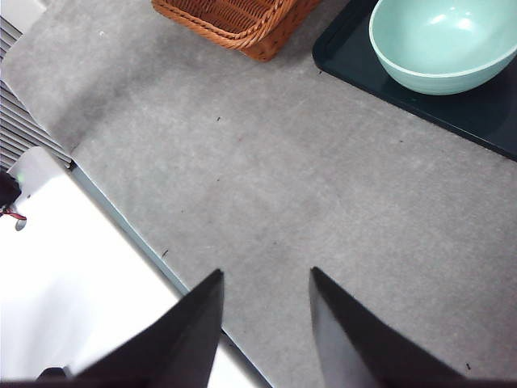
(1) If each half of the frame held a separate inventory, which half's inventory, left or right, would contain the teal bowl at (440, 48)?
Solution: right
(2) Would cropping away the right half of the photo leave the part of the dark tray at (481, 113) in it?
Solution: no
